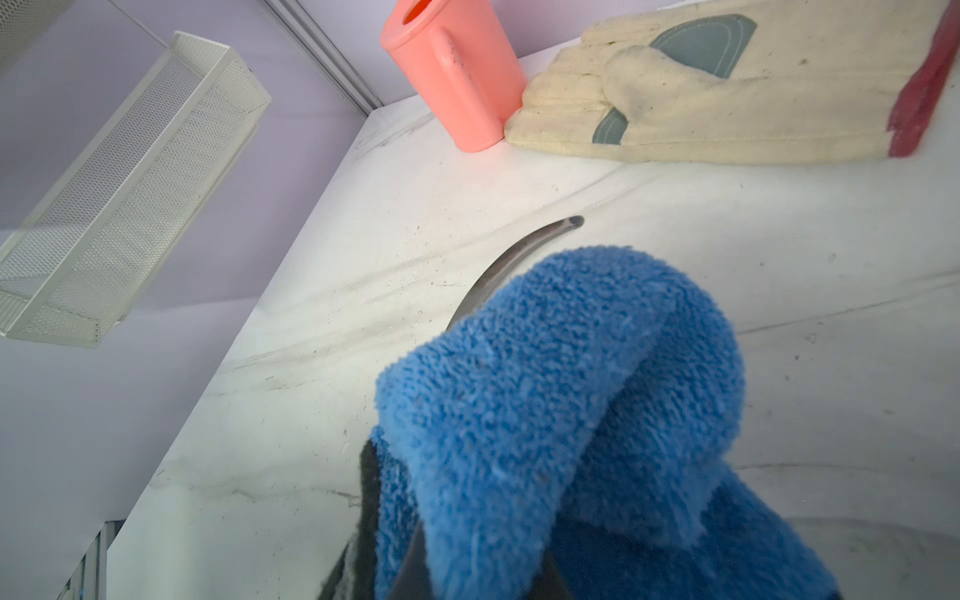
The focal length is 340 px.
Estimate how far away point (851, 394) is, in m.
0.129
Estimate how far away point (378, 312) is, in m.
0.325
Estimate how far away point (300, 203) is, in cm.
58.2
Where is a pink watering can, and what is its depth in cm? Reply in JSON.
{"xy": [445, 38], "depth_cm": 24.9}
